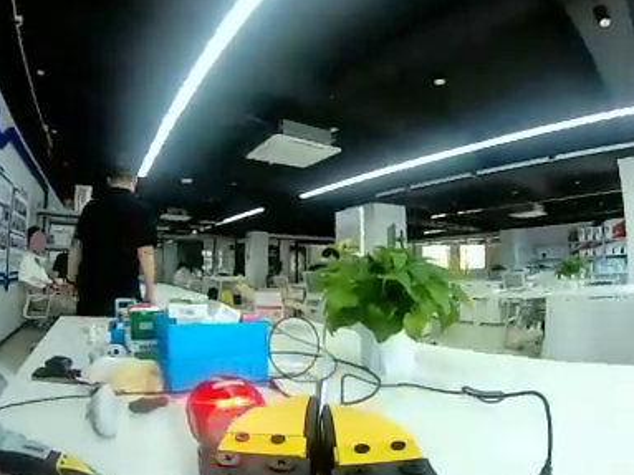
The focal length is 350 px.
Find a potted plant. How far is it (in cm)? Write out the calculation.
Position in the image: (386, 295)
Edges: (341, 255), (421, 332)
Size in the image = sqrt((421 - 341)^2 + (332 - 255)^2) = 111 px
Actual size: about 25.1 cm
Distance from the camera = focal length * actual size / size in the image = 350 * 25.1 / 111 = 79.1 cm
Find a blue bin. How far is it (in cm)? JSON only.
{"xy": [212, 351], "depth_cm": 61.8}
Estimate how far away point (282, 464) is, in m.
0.07
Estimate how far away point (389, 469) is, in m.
0.06
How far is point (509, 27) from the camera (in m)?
2.09
